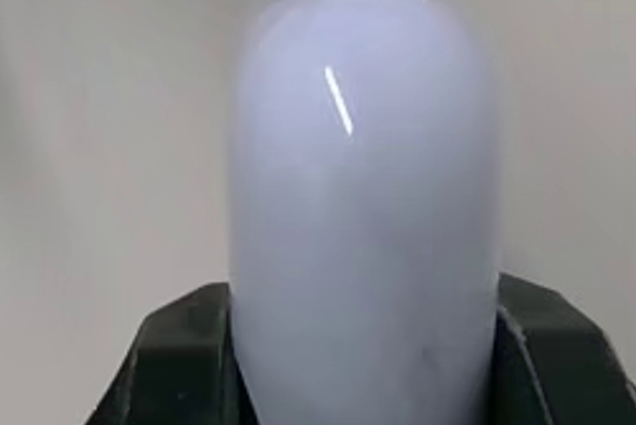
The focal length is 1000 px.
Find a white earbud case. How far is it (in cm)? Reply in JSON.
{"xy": [362, 232], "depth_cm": 6.8}
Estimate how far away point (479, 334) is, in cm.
7.4
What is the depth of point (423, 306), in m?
0.070
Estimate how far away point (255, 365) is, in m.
0.074
